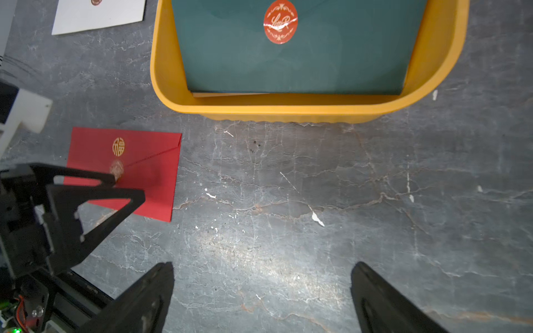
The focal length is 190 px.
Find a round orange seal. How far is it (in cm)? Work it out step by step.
Pixel: (280, 23)
Opposite edges: (264, 19), (297, 24)
Apparent span = √((297 - 264)² + (24 - 19)²) = 33 px
Real span ≈ 3.1 cm
Distance = focal length × real span / apparent span = 190 × 3.1 / 33 = 17.8 cm
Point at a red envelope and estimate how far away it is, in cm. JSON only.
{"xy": [147, 151], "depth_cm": 26.3}
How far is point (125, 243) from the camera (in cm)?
26.3
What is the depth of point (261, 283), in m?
0.203
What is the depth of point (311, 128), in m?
0.199
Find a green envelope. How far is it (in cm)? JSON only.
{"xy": [347, 52], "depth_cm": 15.9}
